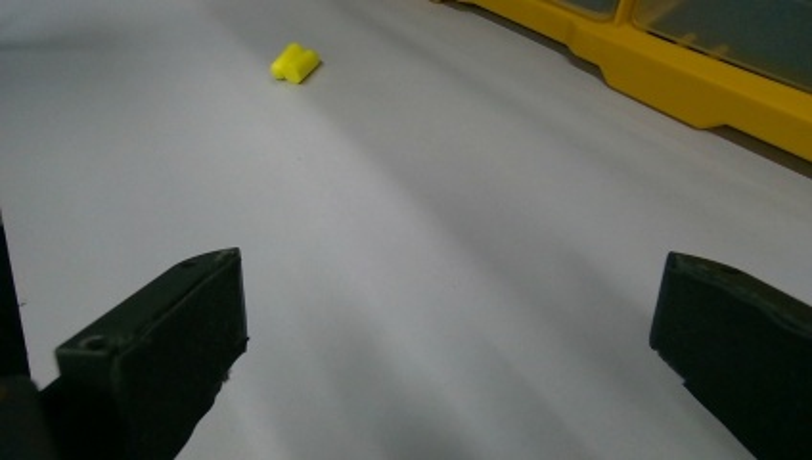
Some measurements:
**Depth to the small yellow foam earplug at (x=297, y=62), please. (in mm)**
248 mm from the camera.

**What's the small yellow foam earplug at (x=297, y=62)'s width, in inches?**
Approximately 1 in.

